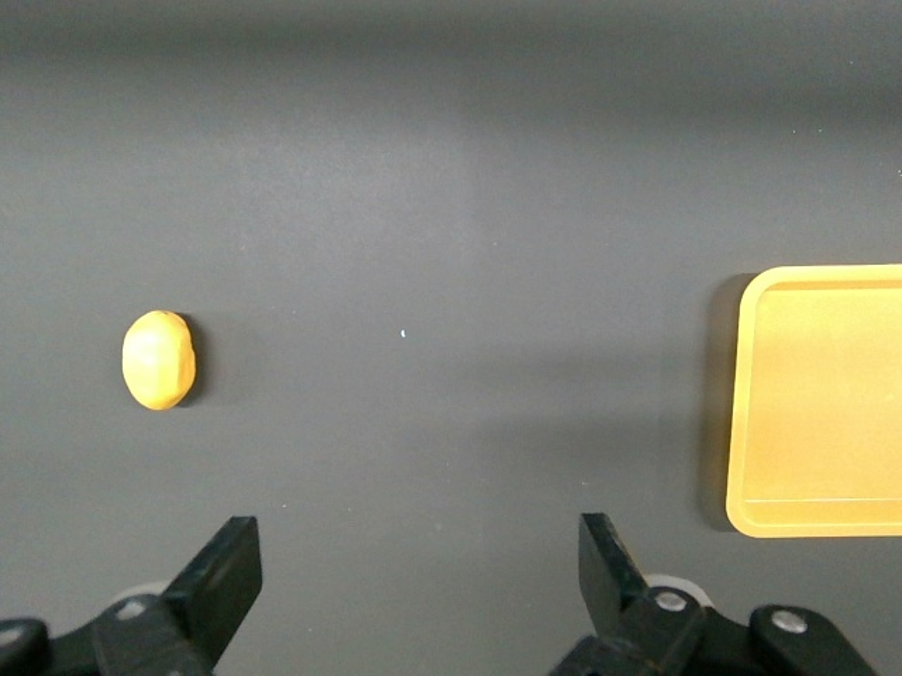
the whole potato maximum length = 3.7 inches
